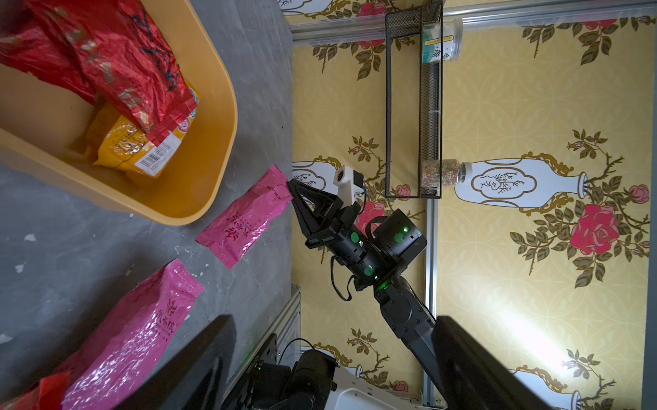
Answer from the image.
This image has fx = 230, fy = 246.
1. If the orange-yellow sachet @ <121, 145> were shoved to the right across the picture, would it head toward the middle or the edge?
the middle
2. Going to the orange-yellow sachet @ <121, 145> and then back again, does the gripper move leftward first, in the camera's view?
yes
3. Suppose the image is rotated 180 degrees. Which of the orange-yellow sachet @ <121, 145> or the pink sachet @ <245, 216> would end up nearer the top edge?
the pink sachet
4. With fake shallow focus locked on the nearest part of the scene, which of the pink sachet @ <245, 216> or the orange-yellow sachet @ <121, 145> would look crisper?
the orange-yellow sachet
